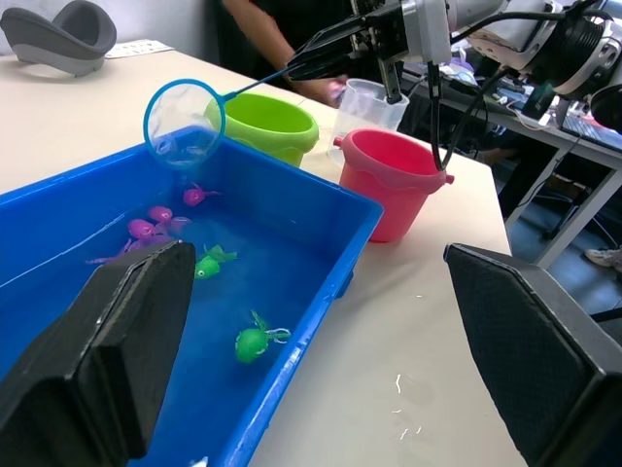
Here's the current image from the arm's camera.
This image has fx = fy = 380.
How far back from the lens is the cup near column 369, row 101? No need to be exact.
Roughly 52 cm.
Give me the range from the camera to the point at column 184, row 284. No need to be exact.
That's 9 cm.
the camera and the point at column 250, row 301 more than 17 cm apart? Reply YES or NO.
YES.
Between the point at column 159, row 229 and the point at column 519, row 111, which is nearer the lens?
It's the point at column 159, row 229.
